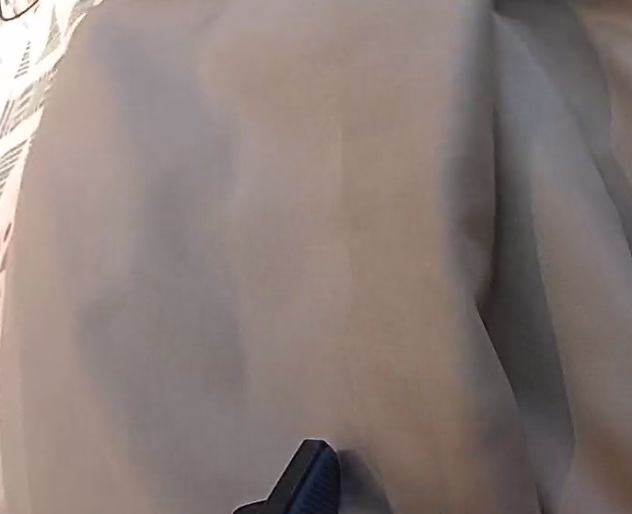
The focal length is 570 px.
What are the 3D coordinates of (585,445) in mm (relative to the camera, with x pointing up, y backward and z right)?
(-35, -91, 48)

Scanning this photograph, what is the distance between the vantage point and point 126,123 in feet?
0.717

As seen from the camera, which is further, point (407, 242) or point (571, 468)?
point (407, 242)

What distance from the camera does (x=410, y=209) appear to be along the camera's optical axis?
12.2cm

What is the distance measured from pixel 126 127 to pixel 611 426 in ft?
0.661

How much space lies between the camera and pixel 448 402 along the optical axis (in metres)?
0.105

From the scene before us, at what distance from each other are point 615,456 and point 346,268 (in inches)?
2.90

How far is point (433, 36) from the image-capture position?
135 mm

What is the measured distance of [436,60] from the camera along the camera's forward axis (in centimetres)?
13.0

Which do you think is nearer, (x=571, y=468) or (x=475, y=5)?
(x=571, y=468)

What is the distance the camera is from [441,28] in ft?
0.440

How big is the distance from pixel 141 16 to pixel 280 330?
202mm

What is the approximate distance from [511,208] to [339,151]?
0.169ft

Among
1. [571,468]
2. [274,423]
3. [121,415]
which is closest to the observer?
[571,468]

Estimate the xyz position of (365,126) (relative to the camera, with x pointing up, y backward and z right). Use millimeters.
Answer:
(33, -142, 11)

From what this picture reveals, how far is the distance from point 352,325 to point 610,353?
0.058 m

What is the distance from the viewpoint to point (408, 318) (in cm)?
11.6

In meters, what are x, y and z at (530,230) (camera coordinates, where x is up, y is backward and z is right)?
(0.006, -0.109, 0.043)

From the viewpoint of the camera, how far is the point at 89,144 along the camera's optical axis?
230 millimetres

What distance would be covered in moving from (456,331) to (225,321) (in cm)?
7.5

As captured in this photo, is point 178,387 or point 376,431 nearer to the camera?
point 376,431

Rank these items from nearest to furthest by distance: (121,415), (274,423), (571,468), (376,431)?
1. (571,468)
2. (376,431)
3. (274,423)
4. (121,415)

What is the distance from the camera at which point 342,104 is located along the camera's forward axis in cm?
15.2
